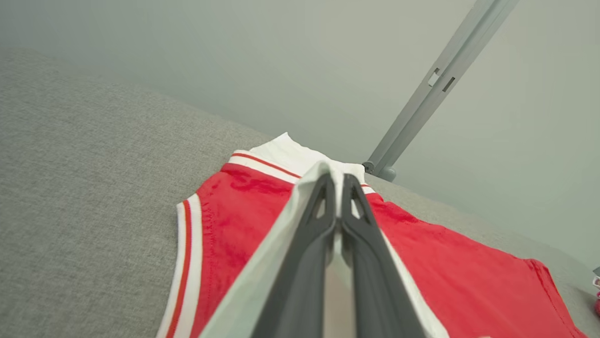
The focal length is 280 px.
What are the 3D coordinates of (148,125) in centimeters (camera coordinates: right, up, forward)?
(-13.9, 4.0, 26.8)

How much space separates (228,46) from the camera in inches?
21.99

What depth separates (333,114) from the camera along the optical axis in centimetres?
63.0

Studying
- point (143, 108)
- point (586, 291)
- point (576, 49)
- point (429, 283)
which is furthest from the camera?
point (576, 49)

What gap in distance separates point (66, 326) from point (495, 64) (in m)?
0.733

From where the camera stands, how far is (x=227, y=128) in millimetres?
325

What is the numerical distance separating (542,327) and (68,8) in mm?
873

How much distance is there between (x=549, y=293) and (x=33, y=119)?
556mm

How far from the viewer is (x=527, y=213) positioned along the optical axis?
777mm

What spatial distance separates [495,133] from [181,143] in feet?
2.297

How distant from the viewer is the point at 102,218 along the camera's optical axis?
0.592ft

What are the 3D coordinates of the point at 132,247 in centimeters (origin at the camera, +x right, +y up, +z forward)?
(-10.0, -4.7, 17.4)

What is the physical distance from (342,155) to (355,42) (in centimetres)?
26.3

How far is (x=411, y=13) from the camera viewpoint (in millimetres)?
503

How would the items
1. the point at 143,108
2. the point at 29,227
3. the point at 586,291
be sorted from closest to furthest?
the point at 29,227, the point at 143,108, the point at 586,291

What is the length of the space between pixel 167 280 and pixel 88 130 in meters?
0.148

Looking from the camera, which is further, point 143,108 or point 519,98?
point 519,98

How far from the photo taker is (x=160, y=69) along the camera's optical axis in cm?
59.3

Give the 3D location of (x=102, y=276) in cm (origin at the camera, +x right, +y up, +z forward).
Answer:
(-10.6, -5.8, 15.6)

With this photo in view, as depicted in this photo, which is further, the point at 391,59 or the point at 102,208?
the point at 391,59

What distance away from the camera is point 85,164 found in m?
0.207

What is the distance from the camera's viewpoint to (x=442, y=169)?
70.7 centimetres

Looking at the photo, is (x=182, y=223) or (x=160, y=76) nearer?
(x=182, y=223)
